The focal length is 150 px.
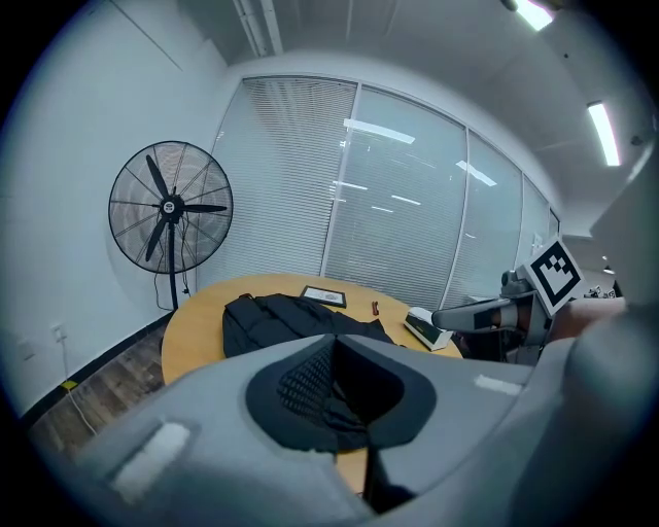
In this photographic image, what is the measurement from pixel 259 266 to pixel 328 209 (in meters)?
0.66

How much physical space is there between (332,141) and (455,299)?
171.5 cm

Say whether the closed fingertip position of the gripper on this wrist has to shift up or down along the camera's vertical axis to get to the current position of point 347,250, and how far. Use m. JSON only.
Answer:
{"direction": "up", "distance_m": 0.132}

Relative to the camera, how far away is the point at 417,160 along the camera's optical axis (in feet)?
3.27

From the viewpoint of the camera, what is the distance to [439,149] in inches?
38.47

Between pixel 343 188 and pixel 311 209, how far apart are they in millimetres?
267

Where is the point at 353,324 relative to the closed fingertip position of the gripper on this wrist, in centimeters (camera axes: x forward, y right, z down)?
(30.7, 5.5, 12.5)

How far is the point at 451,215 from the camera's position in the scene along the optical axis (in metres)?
1.08

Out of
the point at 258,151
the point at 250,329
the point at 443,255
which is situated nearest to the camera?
the point at 250,329

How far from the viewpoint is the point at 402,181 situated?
3.371 feet

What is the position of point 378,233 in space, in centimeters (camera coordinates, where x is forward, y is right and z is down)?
(109.3, 34.2, -20.7)

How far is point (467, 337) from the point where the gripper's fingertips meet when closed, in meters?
0.16

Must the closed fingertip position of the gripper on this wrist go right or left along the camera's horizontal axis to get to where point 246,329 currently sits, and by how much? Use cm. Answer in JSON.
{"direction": "left", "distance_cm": 20.3}

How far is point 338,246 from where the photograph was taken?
1.10 metres

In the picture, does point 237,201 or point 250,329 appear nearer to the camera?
point 250,329

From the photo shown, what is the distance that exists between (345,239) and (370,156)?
0.64m

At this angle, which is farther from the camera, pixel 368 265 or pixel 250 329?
pixel 368 265

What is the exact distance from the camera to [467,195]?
1.04 meters

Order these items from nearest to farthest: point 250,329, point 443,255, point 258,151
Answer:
point 250,329 → point 258,151 → point 443,255

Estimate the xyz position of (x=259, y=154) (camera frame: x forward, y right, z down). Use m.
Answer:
(0.955, -0.524, -0.787)

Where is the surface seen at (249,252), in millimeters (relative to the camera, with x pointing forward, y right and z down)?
(1082, -608, -66)

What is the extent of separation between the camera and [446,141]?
3.152 feet

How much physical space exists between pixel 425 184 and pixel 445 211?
0.28 meters

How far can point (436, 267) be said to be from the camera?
1158mm

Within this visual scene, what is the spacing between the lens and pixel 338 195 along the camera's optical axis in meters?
1.03

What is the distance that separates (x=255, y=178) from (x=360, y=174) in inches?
29.85
